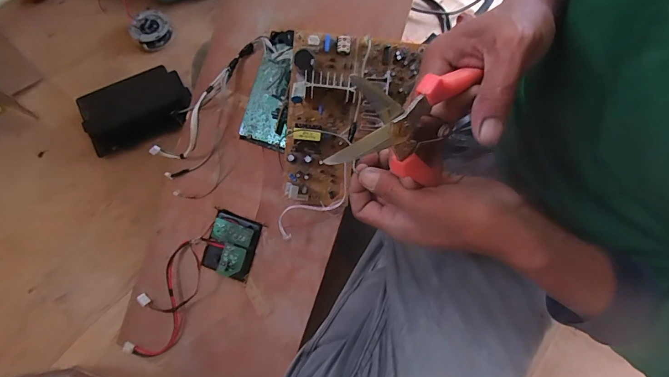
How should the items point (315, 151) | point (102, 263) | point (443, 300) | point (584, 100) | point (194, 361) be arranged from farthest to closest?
point (102, 263) > point (194, 361) > point (315, 151) > point (443, 300) > point (584, 100)

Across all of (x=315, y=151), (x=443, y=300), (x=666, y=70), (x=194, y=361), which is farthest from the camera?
(x=194, y=361)

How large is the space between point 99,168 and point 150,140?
9.0cm

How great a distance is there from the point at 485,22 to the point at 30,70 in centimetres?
74.5

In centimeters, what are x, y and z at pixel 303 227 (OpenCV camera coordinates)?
(-4.0, 5.0, 45.4)

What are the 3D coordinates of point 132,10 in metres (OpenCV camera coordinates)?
(-0.366, -0.322, 0.654)

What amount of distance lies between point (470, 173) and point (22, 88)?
0.729 meters

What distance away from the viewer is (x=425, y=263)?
377 millimetres

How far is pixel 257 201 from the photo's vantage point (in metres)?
0.469

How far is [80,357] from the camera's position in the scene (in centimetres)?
49.5

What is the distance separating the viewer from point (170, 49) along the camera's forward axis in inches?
26.86

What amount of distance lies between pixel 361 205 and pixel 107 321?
1.410 feet

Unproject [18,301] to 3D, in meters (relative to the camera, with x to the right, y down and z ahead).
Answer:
(-0.458, 0.163, 0.515)

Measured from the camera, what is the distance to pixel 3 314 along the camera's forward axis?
508 millimetres

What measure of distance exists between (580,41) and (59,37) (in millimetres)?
802

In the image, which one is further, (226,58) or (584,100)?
(226,58)

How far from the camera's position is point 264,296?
46.0cm

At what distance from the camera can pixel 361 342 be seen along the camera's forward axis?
337 mm

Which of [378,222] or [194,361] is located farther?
[194,361]

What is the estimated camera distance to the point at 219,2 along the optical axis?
0.683m

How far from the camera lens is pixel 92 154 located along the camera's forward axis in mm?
591

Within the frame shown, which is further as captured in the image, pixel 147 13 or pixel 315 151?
pixel 147 13

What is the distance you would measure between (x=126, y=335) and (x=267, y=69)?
0.407 m
